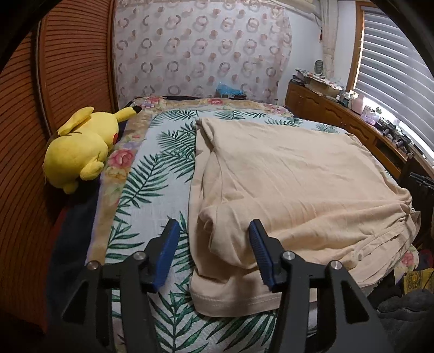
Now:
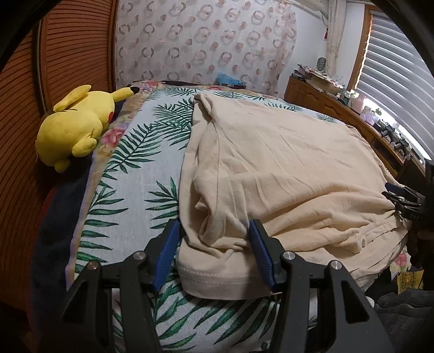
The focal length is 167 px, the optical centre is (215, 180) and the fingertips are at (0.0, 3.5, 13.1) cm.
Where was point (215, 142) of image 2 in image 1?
[218, 174]
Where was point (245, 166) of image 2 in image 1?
[245, 196]
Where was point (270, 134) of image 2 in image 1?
[268, 158]
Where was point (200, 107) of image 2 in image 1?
[202, 133]
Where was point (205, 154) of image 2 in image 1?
[209, 188]
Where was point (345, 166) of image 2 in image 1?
[343, 180]
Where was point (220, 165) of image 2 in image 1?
[223, 200]
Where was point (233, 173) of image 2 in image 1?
[235, 206]
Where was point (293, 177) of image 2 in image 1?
[290, 201]
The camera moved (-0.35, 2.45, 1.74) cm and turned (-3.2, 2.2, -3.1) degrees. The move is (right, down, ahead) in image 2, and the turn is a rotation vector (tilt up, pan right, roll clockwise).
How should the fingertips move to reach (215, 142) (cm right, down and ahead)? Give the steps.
Match in image 1: (218, 174)
Lens distortion: small
Corrected for the turn = (218, 174) rotated by (3.2, -2.2, 3.1) degrees = (212, 165)
Shift in y = 165 - 142 = 23 px
Pixels from centre = 165 - 180 = -15 px
Depth = (focal length × move down - pixels from centre × move ahead) / shift = (167 × 2.45 - (-15) × 1.74) / 23 = (409.15 - (-26.1)) / 23 = 435.25 / 23 = 18.9 cm
Right of the camera = (x - centre x) × depth / focal length = (215 - 215) × 18.9 / 167 = 0.0 cm
Down from the camera = (y - centre y) × depth / focal length = (142 - 180) × 18.9 / 167 = -4.3 cm
Offset = (right, down, depth) - fingertips = (0.0, -4.3, 18.9) - (0.0, 3.5, 13.1) = (0.0, -7.8, 5.8) cm
Between the fingers? no
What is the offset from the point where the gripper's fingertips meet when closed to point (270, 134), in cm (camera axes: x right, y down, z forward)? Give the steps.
Match in image 1: (268, 158)
Lens distortion: too large to triangulate
Depth ≈ 22.1 cm
Right of the camera ≈ 7.7 cm
Down from the camera ≈ -6.5 cm
Offset = (right, down, depth) - fingertips = (7.7, -6.5, 22.1) - (0.0, 3.5, 13.1) = (7.7, -10.0, 9.0) cm
Between the fingers? no
